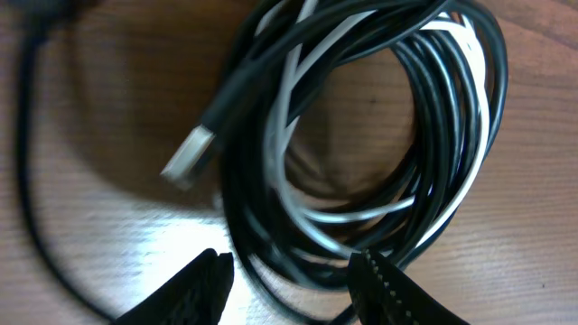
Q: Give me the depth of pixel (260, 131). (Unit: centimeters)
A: 9 centimeters
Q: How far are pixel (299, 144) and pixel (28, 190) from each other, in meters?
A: 0.09 meters
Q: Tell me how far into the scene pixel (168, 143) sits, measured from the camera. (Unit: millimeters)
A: 103 millimeters
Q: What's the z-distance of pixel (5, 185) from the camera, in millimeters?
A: 93 millimeters
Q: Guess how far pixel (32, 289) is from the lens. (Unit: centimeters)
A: 11 centimeters
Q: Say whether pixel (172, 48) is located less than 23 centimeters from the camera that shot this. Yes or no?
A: Yes
